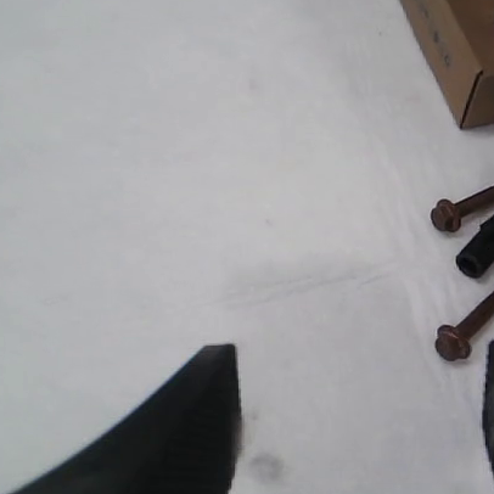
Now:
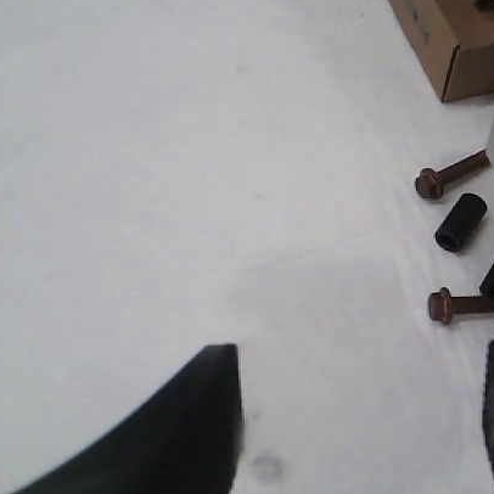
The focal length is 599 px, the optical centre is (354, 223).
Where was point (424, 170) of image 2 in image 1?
[440, 201]
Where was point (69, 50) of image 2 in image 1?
[78, 60]
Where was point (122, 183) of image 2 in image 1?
[126, 201]
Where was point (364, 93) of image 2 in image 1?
[380, 115]
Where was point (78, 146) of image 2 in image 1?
[82, 161]
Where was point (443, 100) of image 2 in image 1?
[462, 127]
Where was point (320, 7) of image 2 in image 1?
[338, 24]
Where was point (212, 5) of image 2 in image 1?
[226, 18]
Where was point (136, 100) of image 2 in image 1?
[145, 114]
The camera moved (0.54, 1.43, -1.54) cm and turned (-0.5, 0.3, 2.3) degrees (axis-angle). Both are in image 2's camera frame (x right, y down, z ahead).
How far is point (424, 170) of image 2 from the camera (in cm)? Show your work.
Match in image 1: (440, 201)
Lens distortion: small
With the camera's turn undone = (440, 201) rotated by (0.5, -0.3, -2.3) degrees = (436, 192)
Shift in y = 192 - 170 = 22 px
Pixels from centre = 192 - 223 = -31 px
Depth = (focal length × move down - pixels from centre × move ahead) / shift = (599 × 1.43 - (-31) × (-1.54)) / 22 = (856.57 - 47.74) / 22 = 808.83 / 22 = 36.8 cm
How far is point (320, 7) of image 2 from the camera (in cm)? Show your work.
Match in image 1: (338, 24)
Lens distortion: small
With the camera's turn undone = (338, 24) rotated by (0.5, -0.3, -2.3) degrees = (327, 19)
Shift in y = 19 - 7 = 12 px
Pixels from centre = 19 - 223 = -204 px
Depth = (focal length × move down - pixels from centre × move ahead) / shift = (599 × 1.43 - (-204) × (-1.54)) / 12 = (856.57 - 314.16) / 12 = 542.41 / 12 = 45.2 cm
